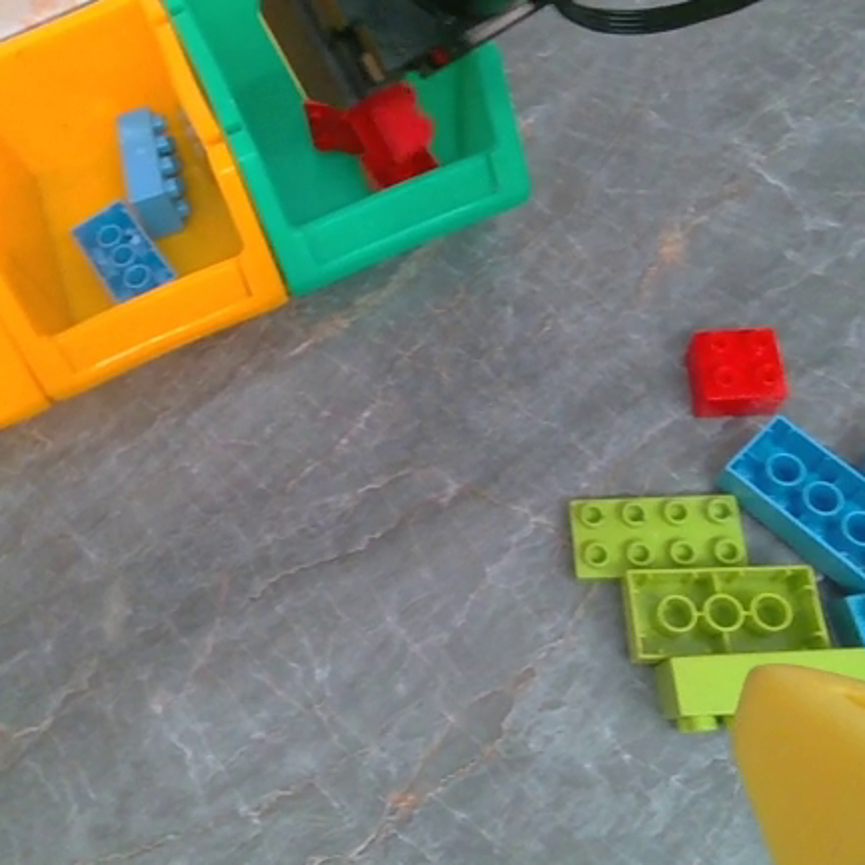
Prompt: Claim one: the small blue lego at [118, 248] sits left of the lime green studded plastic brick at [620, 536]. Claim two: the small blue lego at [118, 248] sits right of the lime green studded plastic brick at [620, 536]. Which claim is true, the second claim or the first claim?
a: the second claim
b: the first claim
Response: b

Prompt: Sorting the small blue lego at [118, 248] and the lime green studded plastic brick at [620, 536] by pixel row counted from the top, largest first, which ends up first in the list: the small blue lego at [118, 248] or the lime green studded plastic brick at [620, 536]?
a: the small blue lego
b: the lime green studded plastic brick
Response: b

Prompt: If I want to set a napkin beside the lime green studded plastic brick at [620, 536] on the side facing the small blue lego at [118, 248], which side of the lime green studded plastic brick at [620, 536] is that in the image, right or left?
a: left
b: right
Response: a

